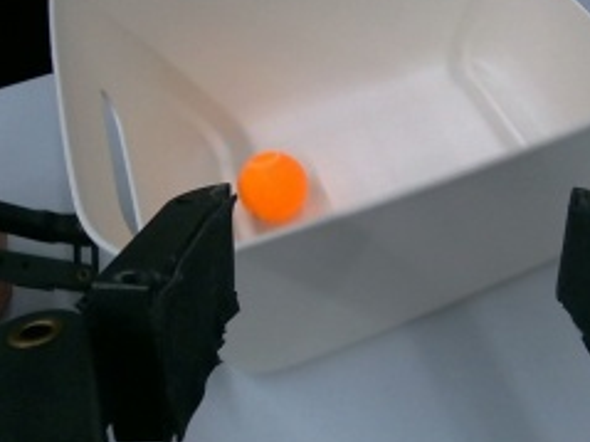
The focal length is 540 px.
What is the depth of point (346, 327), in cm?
24.9
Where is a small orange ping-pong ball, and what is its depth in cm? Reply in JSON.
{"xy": [270, 181], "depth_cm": 30.0}
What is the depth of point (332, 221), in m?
0.156
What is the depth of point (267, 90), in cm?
34.9
